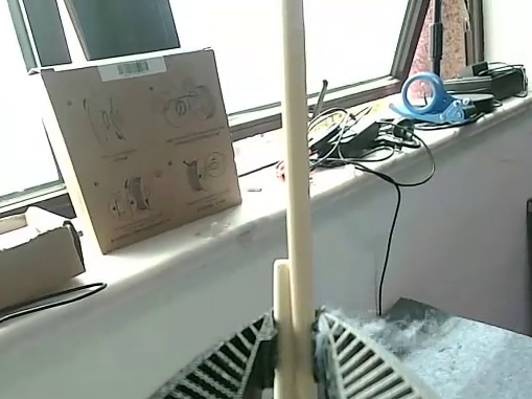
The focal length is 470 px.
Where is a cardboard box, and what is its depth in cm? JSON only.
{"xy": [141, 141], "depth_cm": 50.2}
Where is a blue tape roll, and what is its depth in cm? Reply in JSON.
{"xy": [431, 97], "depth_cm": 88.0}
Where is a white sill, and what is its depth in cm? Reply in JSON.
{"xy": [162, 262], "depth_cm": 47.3}
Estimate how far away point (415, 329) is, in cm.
74.6
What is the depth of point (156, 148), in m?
0.514
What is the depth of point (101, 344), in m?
0.463
